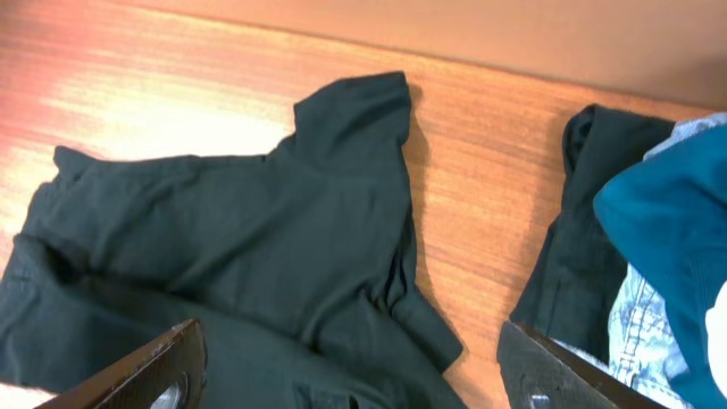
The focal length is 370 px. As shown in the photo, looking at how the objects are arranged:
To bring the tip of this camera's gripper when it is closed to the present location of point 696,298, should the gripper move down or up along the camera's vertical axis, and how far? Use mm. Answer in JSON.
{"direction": "down", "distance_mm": 24}

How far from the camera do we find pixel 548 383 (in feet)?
0.239

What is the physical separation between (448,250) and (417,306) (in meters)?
0.067

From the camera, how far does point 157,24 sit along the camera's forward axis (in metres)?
0.559

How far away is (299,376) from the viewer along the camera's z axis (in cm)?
33.1

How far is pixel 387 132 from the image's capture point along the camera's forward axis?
1.326 feet

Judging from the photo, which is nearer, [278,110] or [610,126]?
[610,126]

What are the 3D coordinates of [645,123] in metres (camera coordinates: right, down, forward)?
(0.264, -0.074, 0.337)

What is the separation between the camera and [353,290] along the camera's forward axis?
0.345m

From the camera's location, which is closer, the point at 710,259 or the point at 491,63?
the point at 710,259

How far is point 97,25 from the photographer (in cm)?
58.4

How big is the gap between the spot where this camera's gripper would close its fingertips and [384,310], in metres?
0.250

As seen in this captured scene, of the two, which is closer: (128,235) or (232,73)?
(128,235)

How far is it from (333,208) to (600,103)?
0.305 m

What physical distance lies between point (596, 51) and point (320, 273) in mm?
343

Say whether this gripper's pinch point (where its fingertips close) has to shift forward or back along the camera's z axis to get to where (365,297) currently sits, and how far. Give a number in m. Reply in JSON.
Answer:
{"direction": "forward", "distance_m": 0.246}

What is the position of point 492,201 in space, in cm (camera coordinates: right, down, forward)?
(13.4, -0.2, 37.3)

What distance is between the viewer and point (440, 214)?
0.379 meters

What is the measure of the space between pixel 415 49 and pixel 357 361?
35.3cm

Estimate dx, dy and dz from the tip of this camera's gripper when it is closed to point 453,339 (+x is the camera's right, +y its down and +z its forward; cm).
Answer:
(8.3, 8.4, 22.8)

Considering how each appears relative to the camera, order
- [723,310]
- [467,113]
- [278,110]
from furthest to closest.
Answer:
[278,110], [467,113], [723,310]

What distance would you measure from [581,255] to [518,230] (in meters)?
0.062

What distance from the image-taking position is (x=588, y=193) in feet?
1.057

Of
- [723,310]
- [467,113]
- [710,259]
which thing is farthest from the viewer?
[467,113]

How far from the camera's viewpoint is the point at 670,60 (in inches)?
12.97

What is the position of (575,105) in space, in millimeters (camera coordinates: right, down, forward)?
(231, -106, 392)

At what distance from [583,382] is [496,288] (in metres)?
0.300
